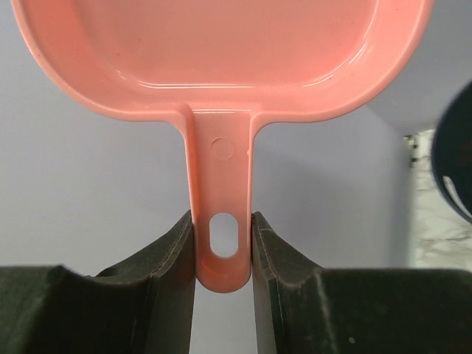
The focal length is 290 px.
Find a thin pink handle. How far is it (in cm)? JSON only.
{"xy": [218, 139], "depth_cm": 11.5}
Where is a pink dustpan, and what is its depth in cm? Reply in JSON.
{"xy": [218, 69], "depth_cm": 12.9}
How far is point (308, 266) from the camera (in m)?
0.077
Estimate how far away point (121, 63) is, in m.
0.127
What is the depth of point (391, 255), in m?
0.508
